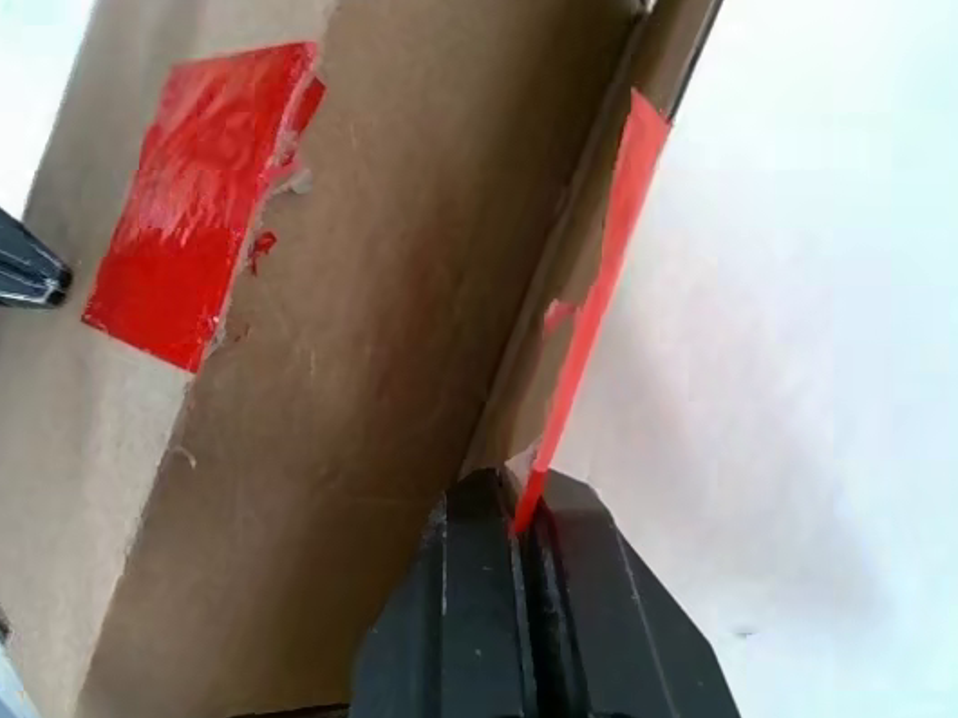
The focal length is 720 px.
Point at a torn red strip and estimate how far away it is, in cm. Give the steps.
Position in the image: (235, 113)
Edges: (137, 347), (259, 51)
Span in the image = √((259 - 137)² + (347 - 51)²) = 320 px
Real span ≈ 4.4 cm
Distance = focal length × real span / span in the image = 720 × 4.4 / 320 = 9.9 cm
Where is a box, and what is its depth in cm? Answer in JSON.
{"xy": [194, 465], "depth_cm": 9.2}
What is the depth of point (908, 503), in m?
0.123
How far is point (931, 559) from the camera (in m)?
0.120
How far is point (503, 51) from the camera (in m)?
0.109
